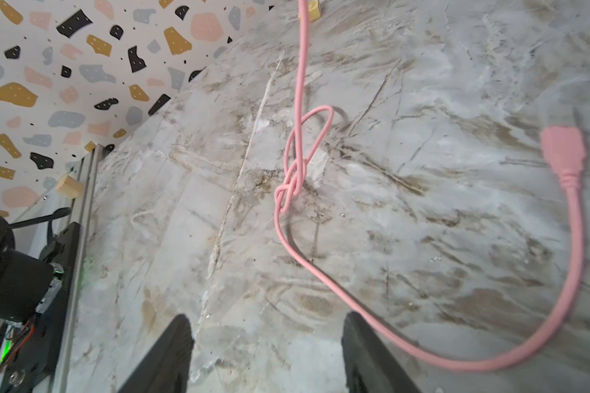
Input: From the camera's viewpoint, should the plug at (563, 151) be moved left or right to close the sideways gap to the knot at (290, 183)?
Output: left
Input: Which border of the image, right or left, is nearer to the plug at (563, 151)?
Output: right
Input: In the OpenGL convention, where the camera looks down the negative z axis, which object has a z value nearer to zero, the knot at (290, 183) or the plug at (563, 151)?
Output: the plug
